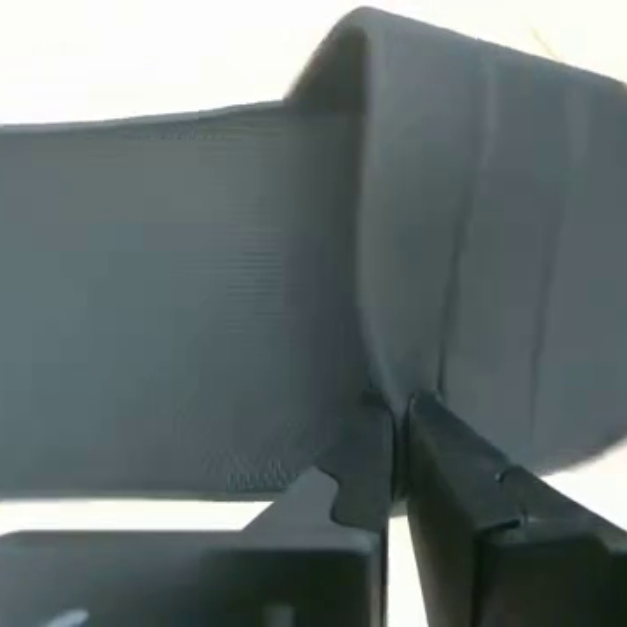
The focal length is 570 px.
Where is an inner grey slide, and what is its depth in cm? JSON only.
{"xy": [68, 321], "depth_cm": 13.1}
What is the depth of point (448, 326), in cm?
12.8
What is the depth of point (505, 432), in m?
0.14
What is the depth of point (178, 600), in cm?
3.6
